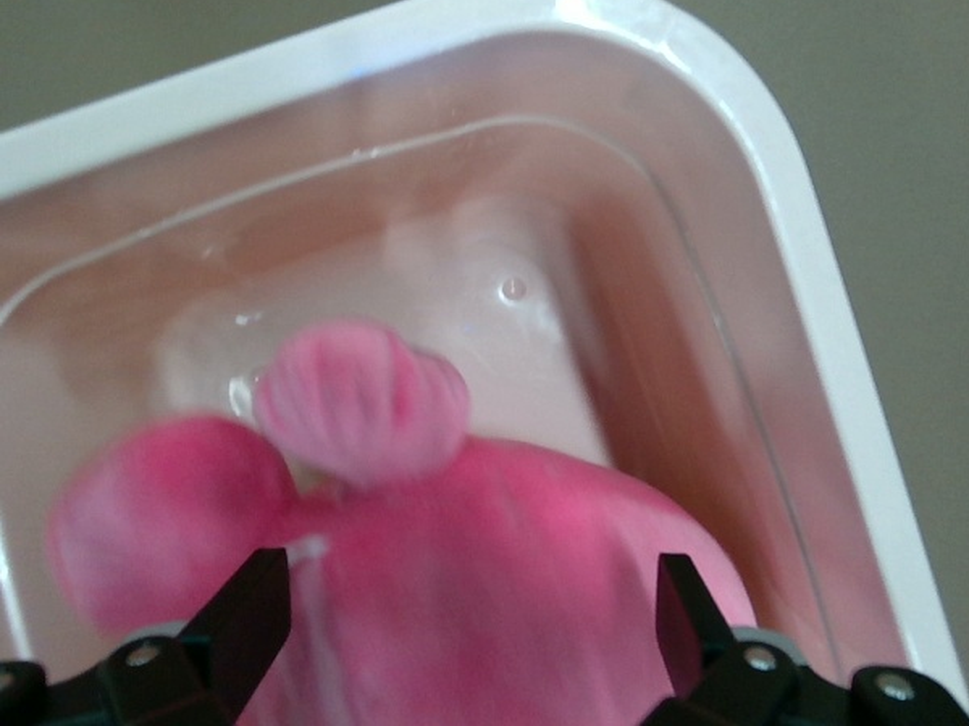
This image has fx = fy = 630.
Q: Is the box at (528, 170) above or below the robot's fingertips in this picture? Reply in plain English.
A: In the picture, the box at (528, 170) is above the robot's fingertips.
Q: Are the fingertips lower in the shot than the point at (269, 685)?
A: No.
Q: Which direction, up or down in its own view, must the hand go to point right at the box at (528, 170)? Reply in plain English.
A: To be aimed dead at the box, I should move in my camera view up.
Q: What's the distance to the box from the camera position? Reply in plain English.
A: The box lies at roughly 25 centimetres from the camera.
